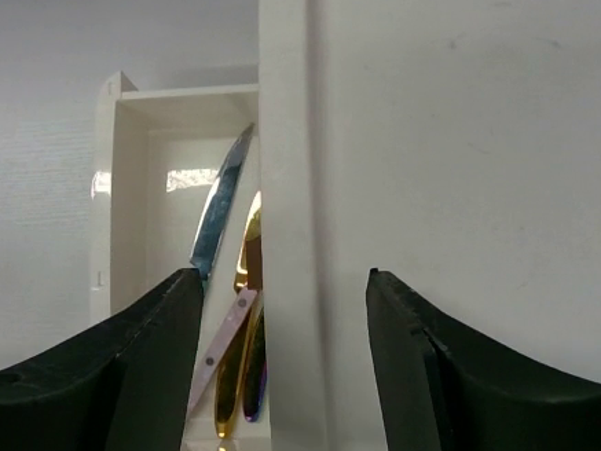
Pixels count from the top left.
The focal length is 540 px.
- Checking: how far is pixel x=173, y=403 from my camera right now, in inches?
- I'd say 4.5 in.
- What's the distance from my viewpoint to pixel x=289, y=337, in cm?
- Somewhere near 15.3 cm.
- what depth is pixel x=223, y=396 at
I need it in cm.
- Depth: 38.8 cm.
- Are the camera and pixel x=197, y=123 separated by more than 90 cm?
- No
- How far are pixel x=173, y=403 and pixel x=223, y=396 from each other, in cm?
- approx 28.6 cm
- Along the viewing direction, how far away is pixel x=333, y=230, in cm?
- The depth is 15.6 cm.
